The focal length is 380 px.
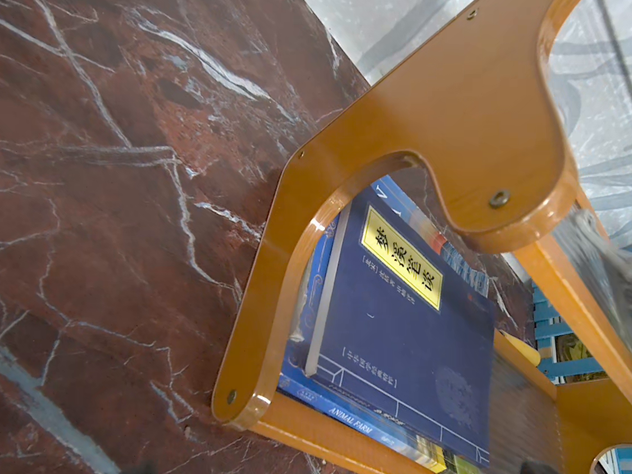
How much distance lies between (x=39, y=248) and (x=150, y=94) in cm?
11.1

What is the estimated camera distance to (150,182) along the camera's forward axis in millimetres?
213

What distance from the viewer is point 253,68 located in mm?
316

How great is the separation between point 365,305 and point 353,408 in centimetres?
5.6

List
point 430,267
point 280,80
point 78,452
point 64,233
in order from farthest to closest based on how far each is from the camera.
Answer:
1. point 280,80
2. point 430,267
3. point 64,233
4. point 78,452

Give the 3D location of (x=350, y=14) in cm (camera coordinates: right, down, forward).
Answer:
(4.0, -23.2, 44.4)

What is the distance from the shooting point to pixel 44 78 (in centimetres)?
19.6

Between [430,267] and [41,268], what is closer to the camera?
[41,268]

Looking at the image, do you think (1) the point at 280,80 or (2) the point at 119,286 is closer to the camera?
(2) the point at 119,286

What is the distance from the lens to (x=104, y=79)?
0.218m

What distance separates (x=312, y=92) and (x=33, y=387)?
303 millimetres

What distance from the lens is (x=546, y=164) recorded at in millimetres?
111

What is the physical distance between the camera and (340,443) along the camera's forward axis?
20.3 centimetres

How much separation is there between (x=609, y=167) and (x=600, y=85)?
0.124 meters

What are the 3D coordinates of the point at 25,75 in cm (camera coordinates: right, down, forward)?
(-13.5, -7.0, 19.0)

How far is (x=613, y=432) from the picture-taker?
0.418m

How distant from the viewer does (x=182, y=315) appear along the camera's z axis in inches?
7.72

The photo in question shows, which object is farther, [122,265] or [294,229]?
[294,229]

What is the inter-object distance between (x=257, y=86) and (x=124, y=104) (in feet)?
0.383

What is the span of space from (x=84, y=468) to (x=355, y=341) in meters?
0.133

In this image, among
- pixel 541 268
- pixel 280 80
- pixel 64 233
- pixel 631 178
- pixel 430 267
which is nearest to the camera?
pixel 541 268

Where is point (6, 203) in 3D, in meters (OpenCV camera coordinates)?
(-0.127, -0.012, 0.164)

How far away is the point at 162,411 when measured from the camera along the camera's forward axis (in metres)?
0.172
